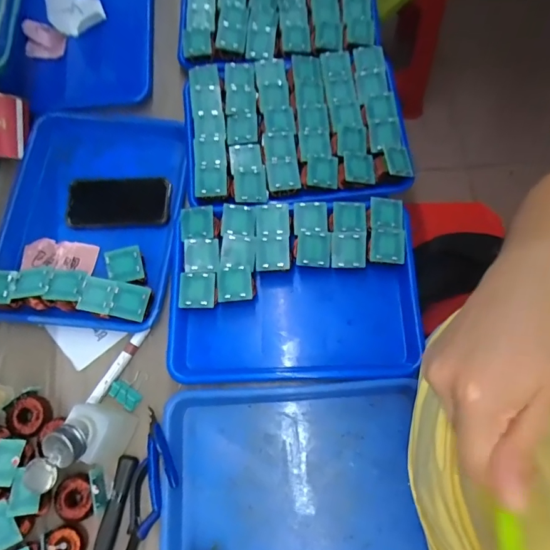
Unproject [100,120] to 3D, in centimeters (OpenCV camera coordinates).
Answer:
(-27.5, -24.3, 66.7)

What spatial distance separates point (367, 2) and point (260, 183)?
1.337 feet

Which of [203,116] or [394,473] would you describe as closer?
[394,473]

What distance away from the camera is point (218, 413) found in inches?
20.65

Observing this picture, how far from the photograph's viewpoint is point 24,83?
72.9 cm

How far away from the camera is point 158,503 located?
476 millimetres

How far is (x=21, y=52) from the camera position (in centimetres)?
75.8

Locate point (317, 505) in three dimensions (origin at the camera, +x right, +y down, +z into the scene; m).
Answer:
(0.053, 0.283, 0.485)

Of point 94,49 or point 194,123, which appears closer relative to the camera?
point 194,123

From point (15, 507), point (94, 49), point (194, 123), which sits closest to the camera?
point (15, 507)

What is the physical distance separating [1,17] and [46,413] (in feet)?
1.655

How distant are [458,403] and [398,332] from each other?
37.1 centimetres

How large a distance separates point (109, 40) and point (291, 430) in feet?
2.437

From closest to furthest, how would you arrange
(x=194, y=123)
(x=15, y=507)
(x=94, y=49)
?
(x=15, y=507) < (x=194, y=123) < (x=94, y=49)

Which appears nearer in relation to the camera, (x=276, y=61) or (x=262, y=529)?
(x=262, y=529)

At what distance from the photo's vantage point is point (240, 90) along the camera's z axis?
65.6 cm

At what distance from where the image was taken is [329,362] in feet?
1.742

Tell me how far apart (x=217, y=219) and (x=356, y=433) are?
346 mm

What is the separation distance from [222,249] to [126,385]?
8.54 inches

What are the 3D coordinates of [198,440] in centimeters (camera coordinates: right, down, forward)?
(-9.7, 21.2, 51.7)

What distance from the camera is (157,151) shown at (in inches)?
27.29

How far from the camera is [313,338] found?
548 millimetres

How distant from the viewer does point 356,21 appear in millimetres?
704
